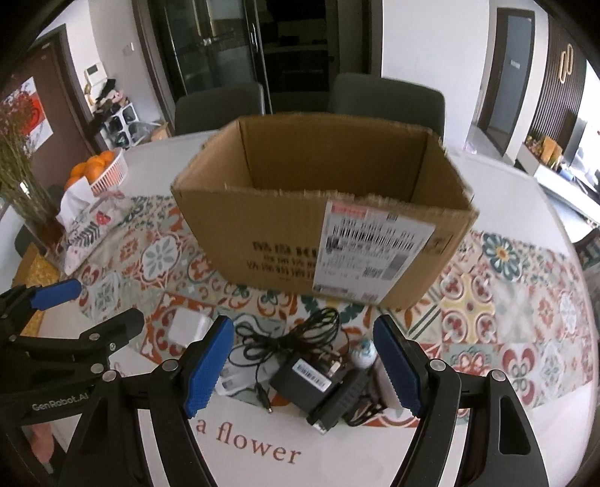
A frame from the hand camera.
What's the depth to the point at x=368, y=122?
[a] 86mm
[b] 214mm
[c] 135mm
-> b
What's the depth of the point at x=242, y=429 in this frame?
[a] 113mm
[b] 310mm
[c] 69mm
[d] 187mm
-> d
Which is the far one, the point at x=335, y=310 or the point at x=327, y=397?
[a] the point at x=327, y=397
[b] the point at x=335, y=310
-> b
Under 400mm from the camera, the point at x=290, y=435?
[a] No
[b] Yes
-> b
